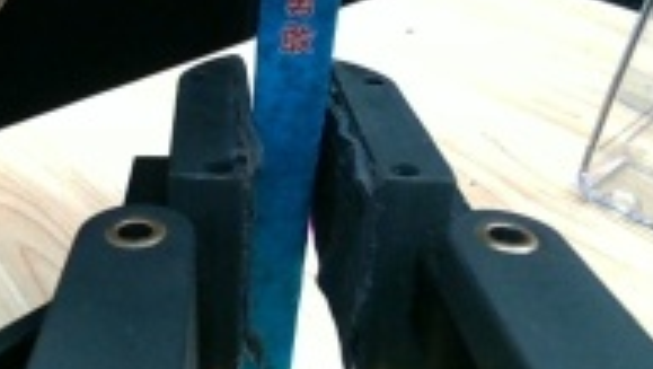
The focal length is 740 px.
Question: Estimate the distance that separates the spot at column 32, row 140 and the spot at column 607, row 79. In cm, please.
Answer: Approx. 33.2 centimeters

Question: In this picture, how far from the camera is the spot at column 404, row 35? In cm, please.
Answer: Approx. 48.2 centimeters

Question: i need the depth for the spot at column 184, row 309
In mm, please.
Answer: Approx. 62 millimeters

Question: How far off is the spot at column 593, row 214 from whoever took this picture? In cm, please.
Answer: Approx. 34.9 centimeters

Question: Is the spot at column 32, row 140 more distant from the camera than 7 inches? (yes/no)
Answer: Yes

